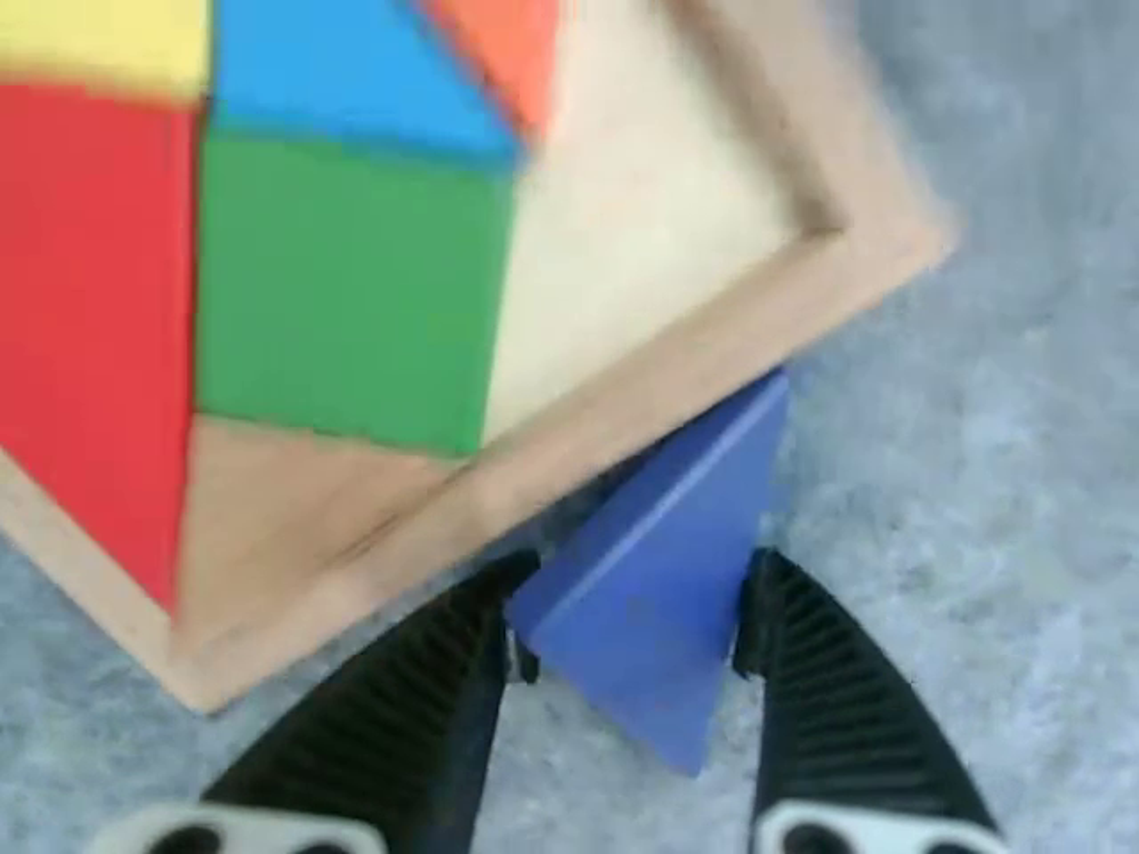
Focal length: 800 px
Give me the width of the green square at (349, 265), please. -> Roughly 3.2 centimeters.
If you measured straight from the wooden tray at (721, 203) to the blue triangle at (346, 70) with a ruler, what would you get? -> Roughly 4.1 centimeters.
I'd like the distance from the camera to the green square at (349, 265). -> Roughly 8.5 centimeters.
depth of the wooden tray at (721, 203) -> Roughly 9.0 centimeters.
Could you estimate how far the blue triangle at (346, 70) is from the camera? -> Roughly 7.8 centimeters.
